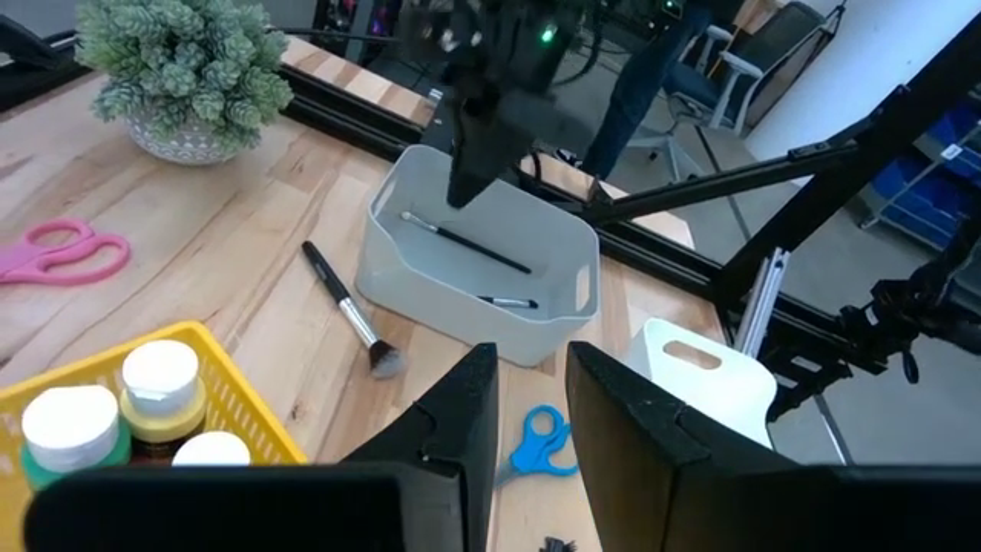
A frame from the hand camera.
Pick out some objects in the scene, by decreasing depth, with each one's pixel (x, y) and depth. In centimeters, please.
- office chair: [693, 97]; 283.4 cm
- white plastic bin: [738, 393]; 43.7 cm
- gray plastic bin: [463, 295]; 38.1 cm
- blue scissors: [532, 454]; 36.7 cm
- makeup brush: [385, 361]; 36.3 cm
- potted green plant: [192, 82]; 34.2 cm
- yellow plastic basket: [235, 407]; 26.7 cm
- white lidded bottle: [163, 397]; 20.1 cm
- white lidded bottle: [65, 430]; 17.7 cm

